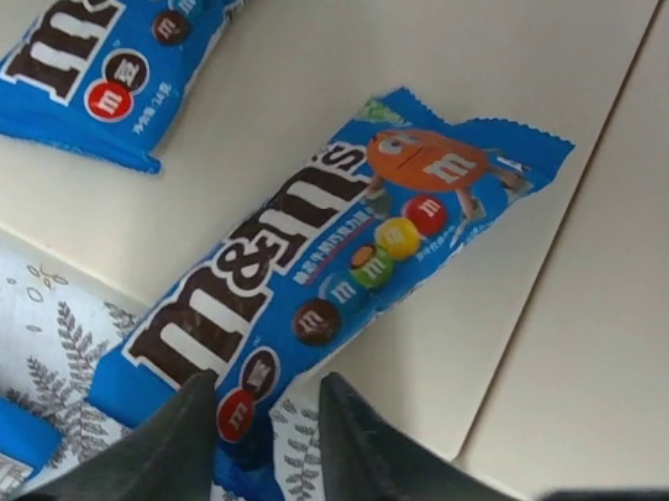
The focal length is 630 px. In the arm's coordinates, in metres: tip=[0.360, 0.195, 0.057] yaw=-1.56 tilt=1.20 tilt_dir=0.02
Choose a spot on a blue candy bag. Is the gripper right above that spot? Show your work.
Blue candy bag: pixel (83, 91)
Where the gripper would land: (266, 389)
Error right in the image ≈ -0.053 m
Error up in the image ≈ 0.090 m
Image right, in the arm's axes = (cos(yaw), sin(yaw)) = (cos(-1.56), sin(-1.56)) = (0.011, -1.000)
Image up, in the arm's axes = (-sin(yaw), cos(yaw)) = (1.000, 0.011)
Move = error right × image right + error up × image up = -0.053 × (0.011, -1.000) + 0.090 × (1.000, 0.011) = (0.089, 0.054) m
Target = tip + move = (0.360, 0.195) + (0.089, 0.054) = (0.449, 0.249) m
Distance to move = √(0.089² + 0.054²) = 0.104 m
Lined up (within 0.02 m)? 0.104 ≥ 0.02, so no
